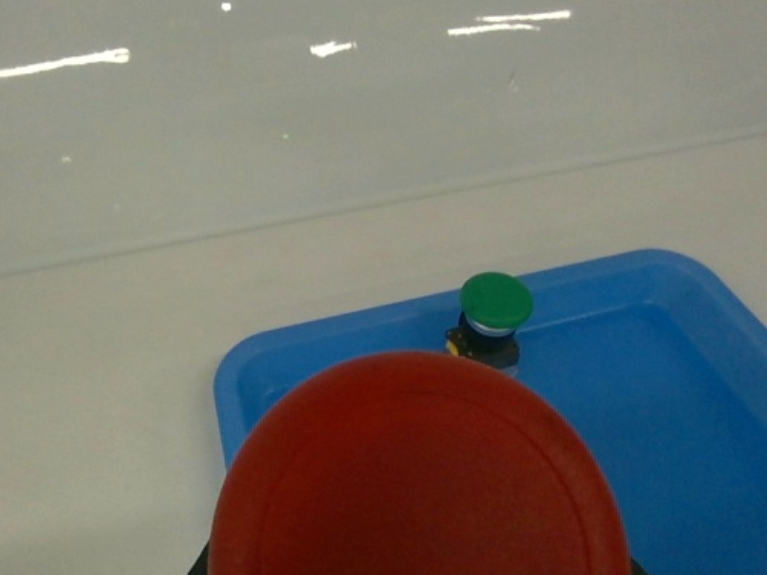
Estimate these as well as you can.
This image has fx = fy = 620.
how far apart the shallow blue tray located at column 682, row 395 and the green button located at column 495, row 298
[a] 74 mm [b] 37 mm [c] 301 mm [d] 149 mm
[d] 149 mm
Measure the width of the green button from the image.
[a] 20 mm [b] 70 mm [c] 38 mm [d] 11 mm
[c] 38 mm
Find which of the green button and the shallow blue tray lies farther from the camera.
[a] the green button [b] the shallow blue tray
[b] the shallow blue tray
